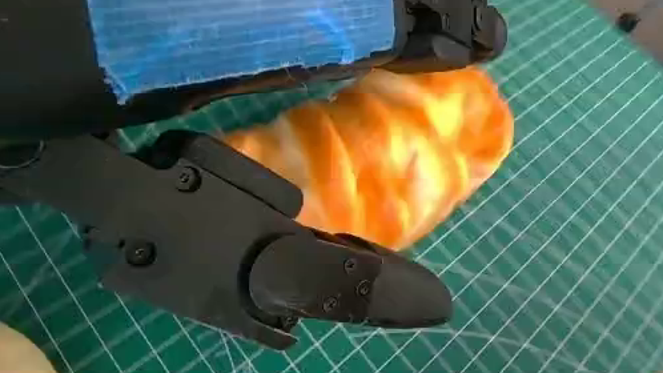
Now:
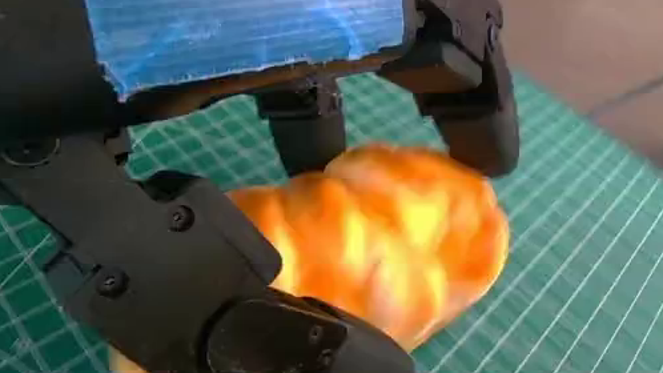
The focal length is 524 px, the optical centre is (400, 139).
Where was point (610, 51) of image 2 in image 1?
out of view
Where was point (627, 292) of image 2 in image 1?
[637, 199]
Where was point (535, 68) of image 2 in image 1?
out of view
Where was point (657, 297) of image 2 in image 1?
out of view
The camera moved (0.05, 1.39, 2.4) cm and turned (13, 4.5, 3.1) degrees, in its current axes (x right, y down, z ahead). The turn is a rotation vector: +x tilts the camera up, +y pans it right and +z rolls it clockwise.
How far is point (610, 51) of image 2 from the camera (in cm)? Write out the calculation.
In image 1: out of view, so can't triangulate
Depth by eye ≈ 174.8 cm
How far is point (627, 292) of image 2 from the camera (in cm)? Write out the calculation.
In image 1: (637, 199)
Lens distortion: small
With the camera's turn undone = (637, 199) rotated by (-13, -4.5, -3.1) degrees = (605, 308)
Disparity in x = 605 - 627 = -22 px
Pixels from centre = 605 - 400 = 205 px
Depth = (focal length · move right - pixels from centre · move ahead) / disparity = (524 · 0.05 - 205 · 2.4) / (-22) = (26.2 - 492) / (-22) = -465.8 / (-22) = 21.2 cm
